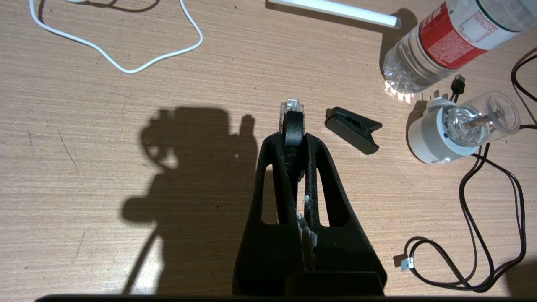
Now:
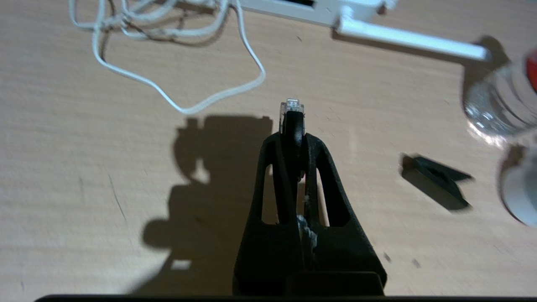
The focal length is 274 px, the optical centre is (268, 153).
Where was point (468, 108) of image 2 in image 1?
[384, 70]
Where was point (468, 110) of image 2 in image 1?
[384, 72]
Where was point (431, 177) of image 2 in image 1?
[347, 124]
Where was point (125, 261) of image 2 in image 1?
[79, 202]
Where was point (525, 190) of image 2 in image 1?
[421, 133]
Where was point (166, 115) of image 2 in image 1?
[110, 76]
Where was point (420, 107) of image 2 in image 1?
[343, 69]
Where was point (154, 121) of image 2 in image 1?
[99, 80]
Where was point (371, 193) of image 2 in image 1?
hidden
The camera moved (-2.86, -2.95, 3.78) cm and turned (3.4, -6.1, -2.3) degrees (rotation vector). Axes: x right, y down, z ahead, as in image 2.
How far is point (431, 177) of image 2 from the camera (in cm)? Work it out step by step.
In image 1: (347, 124)
Lens distortion: small
Corrected for the turn = (347, 124) rotated by (-3.4, 6.1, 2.3) degrees = (380, 143)
Shift in x = 380 − 431 = -51 px
Pixels from centre = 380 − 268 = 112 px
Depth = (focal length × move right − pixels from centre × move ahead) ÷ shift = (274 × (-2.86) − 112 × 3.78) ÷ (-51) = (-783.64 − 423.36) ÷ (-51) = -1207 ÷ (-51) = 23.7 cm
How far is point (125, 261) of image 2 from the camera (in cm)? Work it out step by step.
In image 1: (79, 202)
Lens distortion: small
Corrected for the turn = (79, 202) rotated by (-3.4, 6.1, 2.3) degrees = (115, 209)
Shift in y = 209 − 261 = -52 px
Pixels from centre = 209 − 153 = 56 px
Depth = (focal length × move down − pixels from centre × move ahead) ÷ shift = (274 × (-2.95) − 56 × 3.78) ÷ (-52) = (-808.3 − 211.68) ÷ (-52) = -1019.98 ÷ (-52) = 19.6 cm
